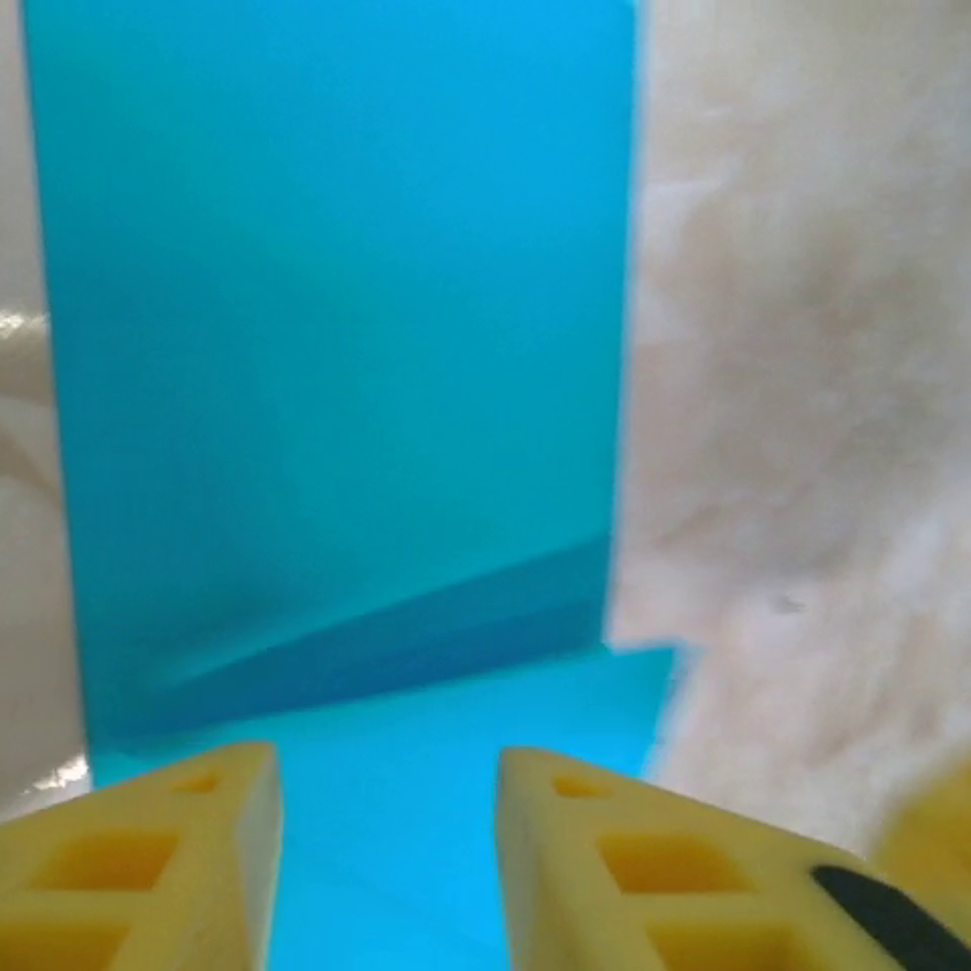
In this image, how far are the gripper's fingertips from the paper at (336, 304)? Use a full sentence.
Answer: The paper is located 2.4 inches from the end effector's fingertips.
